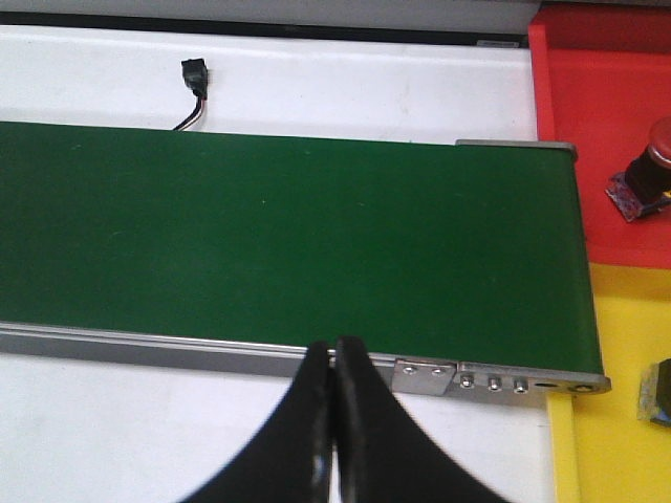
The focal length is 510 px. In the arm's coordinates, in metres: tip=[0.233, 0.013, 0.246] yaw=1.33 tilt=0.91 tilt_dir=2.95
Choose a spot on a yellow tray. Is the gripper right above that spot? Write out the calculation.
Yellow tray: pixel (611, 455)
Going straight down, the gripper lands at: (367, 477)
Gap right in the image ≈ 0.147 m
Gap up in the image ≈ 0.018 m
Image right, in the arm's axes = (cos(yaw), sin(yaw)) = (cos(1.33), sin(1.33)) = (0.238, 0.971)
Image up, in the arm's axes = (-sin(yaw), cos(yaw)) = (-0.971, 0.238)
Move = gap right × image right + gap up × image up = 0.147 × (0.238, 0.971) + 0.018 × (-0.971, 0.238) = (0.018, 0.147) m
Target = tip + move = (0.233, 0.013) + (0.018, 0.147) = (0.251, 0.160) m
Distance to move = √(0.018² + 0.147²) = 0.148 m
Lined up (within 0.02 m)? 0.148 ≥ 0.02, so no
